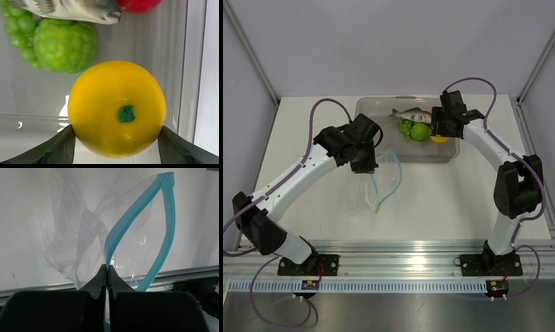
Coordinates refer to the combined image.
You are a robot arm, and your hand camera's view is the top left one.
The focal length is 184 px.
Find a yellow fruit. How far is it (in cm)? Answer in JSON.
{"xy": [116, 109], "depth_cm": 11.9}
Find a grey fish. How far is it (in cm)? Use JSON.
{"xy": [66, 4], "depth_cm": 17.2}
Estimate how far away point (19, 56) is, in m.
0.270
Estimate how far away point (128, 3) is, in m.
0.195
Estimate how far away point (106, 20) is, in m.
0.175
